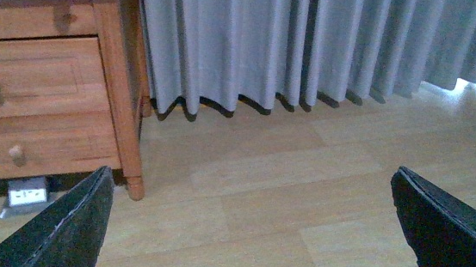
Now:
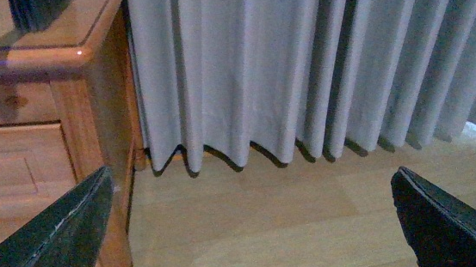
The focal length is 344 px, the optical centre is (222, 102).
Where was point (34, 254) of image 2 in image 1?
on the gripper
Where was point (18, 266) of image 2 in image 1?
on the gripper
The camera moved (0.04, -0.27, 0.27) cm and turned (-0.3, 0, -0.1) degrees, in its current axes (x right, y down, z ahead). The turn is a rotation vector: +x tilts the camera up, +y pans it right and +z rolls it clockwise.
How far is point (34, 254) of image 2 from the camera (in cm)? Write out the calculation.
Same point in image 1: it moves with the camera, so can't triangulate
Estimated depth ≈ 6.7 cm
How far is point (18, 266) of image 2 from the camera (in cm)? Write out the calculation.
Same point in image 1: it moves with the camera, so can't triangulate
Estimated depth ≈ 6.4 cm
